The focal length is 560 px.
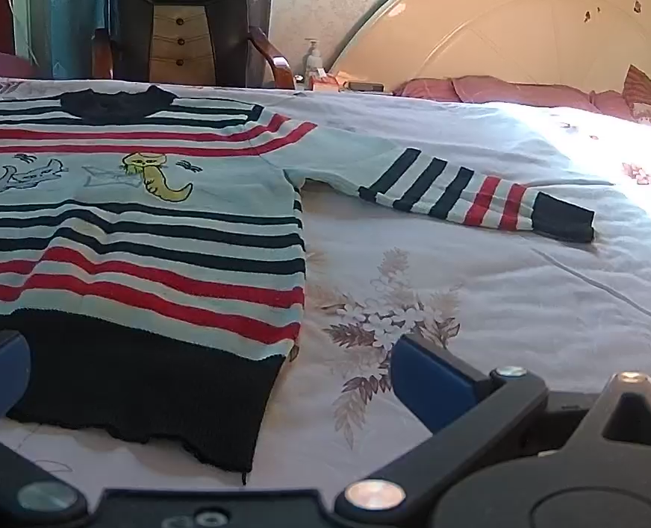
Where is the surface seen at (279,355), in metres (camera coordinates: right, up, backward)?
(-0.027, -0.057, -0.340)

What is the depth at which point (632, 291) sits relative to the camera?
1.419ft

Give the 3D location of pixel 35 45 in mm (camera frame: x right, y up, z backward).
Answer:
(-1024, 786, -1682)

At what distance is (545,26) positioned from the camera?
1.93 metres

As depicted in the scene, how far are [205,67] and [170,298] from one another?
1.43 m

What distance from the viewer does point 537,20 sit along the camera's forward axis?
6.274 ft

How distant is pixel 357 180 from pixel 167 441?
0.35 metres

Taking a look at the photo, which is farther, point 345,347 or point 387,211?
point 387,211

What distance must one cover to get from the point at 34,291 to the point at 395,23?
6.004 ft

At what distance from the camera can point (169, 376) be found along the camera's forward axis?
0.32 meters

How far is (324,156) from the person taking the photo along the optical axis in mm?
603

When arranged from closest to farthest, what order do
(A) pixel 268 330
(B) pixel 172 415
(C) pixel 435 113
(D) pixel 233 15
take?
(B) pixel 172 415, (A) pixel 268 330, (C) pixel 435 113, (D) pixel 233 15

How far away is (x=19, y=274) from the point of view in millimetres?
370

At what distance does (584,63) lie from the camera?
2.04 metres

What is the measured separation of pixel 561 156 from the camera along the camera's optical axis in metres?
0.73

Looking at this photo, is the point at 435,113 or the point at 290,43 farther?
the point at 290,43

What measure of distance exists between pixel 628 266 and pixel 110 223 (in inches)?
18.47

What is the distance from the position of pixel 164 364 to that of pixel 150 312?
45 millimetres

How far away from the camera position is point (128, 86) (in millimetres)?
709

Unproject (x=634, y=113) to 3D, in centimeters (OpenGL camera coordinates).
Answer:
(135.5, 58.5, -204.9)

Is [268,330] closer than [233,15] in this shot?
Yes

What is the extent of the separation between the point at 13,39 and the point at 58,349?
71.47 inches

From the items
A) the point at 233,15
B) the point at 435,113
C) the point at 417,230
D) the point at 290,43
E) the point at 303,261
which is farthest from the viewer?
the point at 290,43
